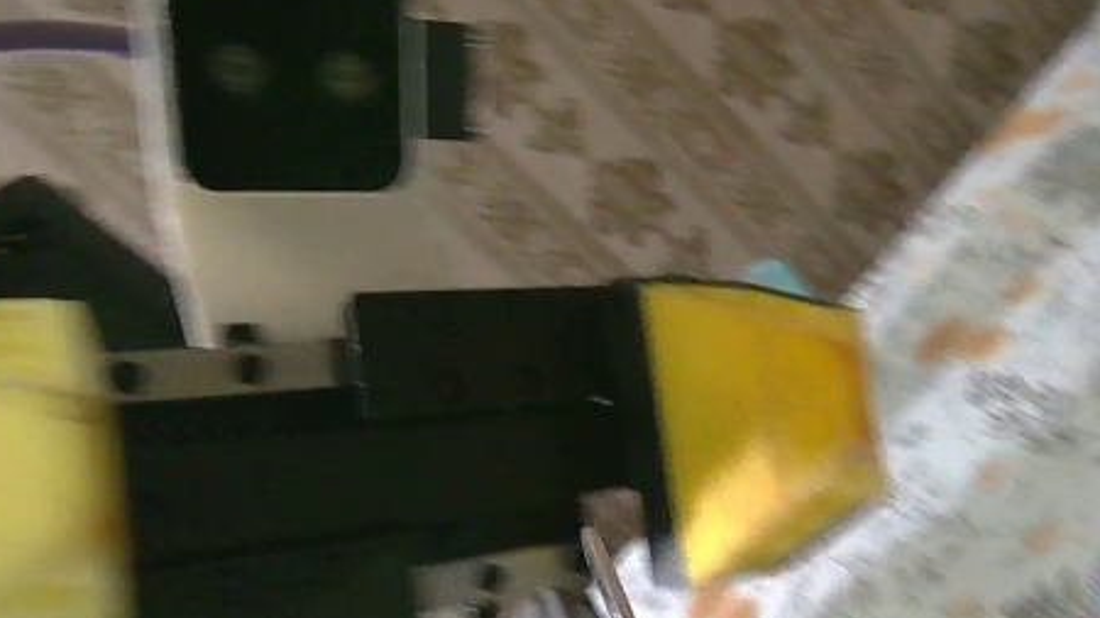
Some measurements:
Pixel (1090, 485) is 0.0 inches above the table.
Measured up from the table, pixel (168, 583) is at 10.3 inches.
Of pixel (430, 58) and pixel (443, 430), pixel (443, 430) is lower.
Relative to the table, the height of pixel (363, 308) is 10.4 inches.
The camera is 10.8 inches above the table.
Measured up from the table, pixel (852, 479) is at 7.9 inches.
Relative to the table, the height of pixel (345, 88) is 11.5 inches.
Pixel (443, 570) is 8.7 inches above the table.
